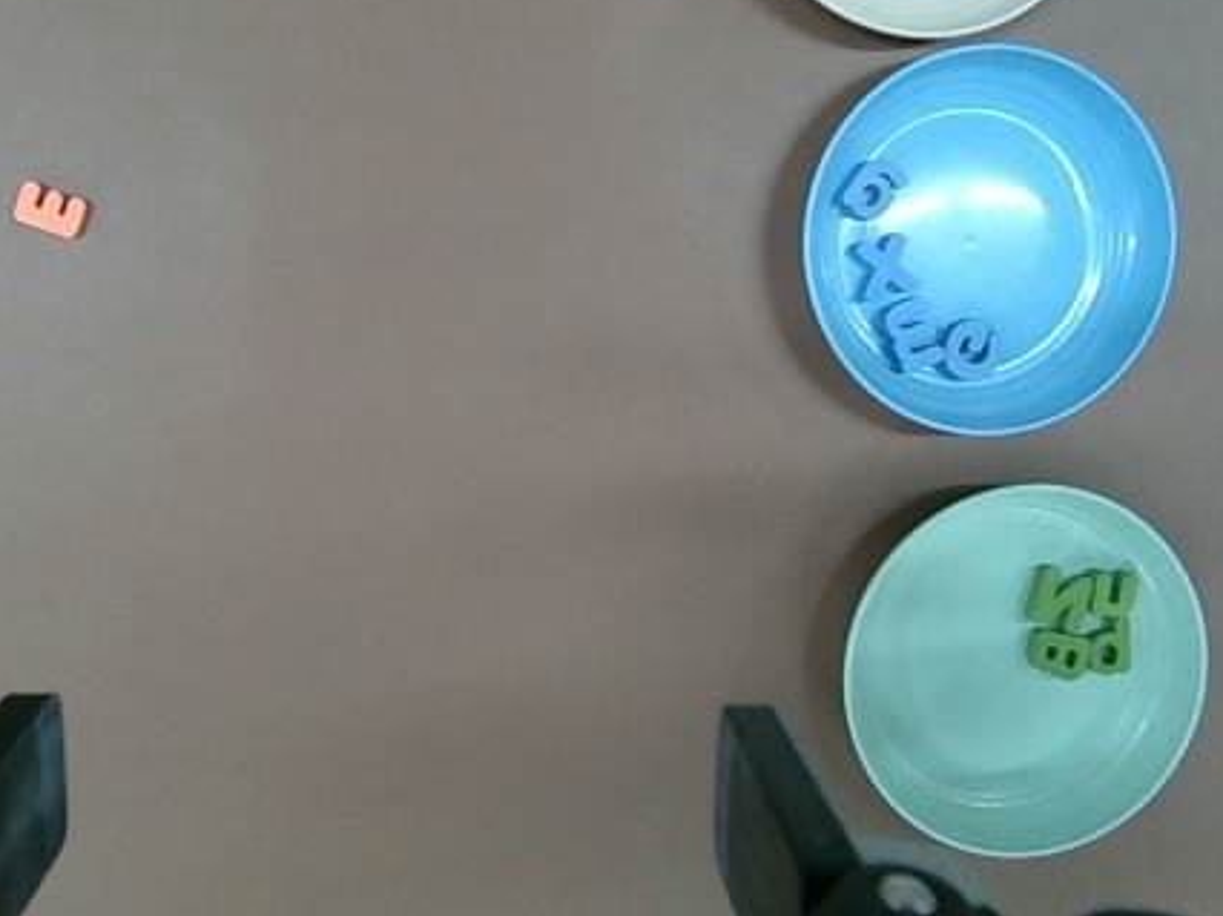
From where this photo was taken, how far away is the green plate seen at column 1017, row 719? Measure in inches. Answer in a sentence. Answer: The depth of the green plate seen at column 1017, row 719 is 23.4 inches.
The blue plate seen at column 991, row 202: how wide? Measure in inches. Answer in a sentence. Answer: Measured across, the blue plate seen at column 991, row 202 comes to 7.5 inches.
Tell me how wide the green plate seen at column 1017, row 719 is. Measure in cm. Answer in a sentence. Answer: The span of the green plate seen at column 1017, row 719 from edge to edge is 19.6 centimetres.
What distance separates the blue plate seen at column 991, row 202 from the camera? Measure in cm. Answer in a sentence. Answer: From the viewpoint of this photo, the blue plate seen at column 991, row 202 is 58.1 centimetres away.
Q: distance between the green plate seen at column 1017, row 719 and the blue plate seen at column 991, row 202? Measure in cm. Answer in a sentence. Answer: Measured in 3D, the distance from the green plate seen at column 1017, row 719 to the blue plate seen at column 991, row 202 is 27.7 centimetres.
